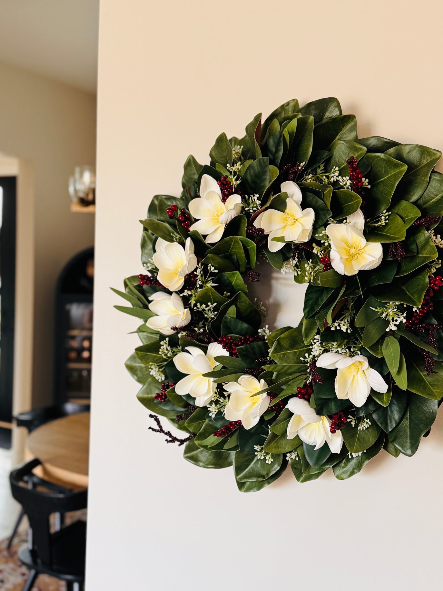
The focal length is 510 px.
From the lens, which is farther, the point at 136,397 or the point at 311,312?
the point at 136,397

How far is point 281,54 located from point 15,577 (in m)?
2.93

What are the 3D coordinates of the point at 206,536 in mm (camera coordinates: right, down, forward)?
(-29, 450, 952)

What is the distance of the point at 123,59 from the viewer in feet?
3.37

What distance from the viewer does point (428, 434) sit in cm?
74

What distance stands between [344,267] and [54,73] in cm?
382

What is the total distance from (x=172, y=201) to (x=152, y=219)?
0.05 metres

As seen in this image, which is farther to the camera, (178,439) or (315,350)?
(178,439)

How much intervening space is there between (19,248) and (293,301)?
134 inches

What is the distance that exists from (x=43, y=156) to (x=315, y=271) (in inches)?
144

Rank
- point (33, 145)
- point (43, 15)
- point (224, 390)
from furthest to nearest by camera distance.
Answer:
point (33, 145) > point (43, 15) > point (224, 390)

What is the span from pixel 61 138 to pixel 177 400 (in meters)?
3.72

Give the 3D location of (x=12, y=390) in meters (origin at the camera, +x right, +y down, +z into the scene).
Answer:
(-1.92, 0.87, 4.69)

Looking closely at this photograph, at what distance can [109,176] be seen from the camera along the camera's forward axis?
104cm

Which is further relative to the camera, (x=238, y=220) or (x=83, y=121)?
(x=83, y=121)

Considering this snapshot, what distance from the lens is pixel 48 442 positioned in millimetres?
2508

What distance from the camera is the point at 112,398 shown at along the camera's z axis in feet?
3.44

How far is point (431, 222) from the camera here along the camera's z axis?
2.27 feet

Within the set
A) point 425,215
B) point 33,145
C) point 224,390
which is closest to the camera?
point 425,215

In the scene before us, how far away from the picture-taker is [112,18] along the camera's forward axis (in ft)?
3.39

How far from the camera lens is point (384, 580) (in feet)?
2.63

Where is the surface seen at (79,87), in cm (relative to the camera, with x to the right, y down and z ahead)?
(-116, -170, 421)

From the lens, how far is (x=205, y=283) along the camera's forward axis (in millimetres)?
850
